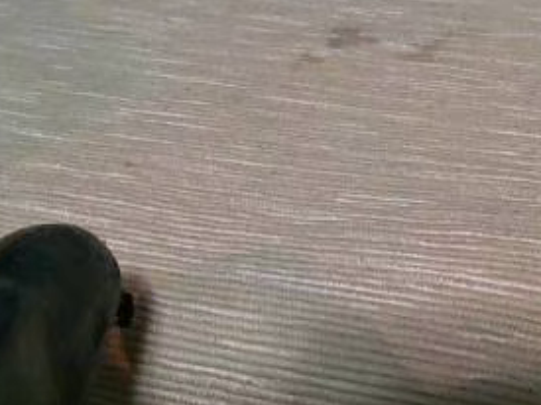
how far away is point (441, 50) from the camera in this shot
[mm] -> 162 mm
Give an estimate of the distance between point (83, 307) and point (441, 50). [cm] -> 10.1 cm
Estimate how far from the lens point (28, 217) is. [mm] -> 135 mm
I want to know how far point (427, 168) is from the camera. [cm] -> 13.3 cm
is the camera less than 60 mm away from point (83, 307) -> no
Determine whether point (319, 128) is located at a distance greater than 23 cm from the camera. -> no
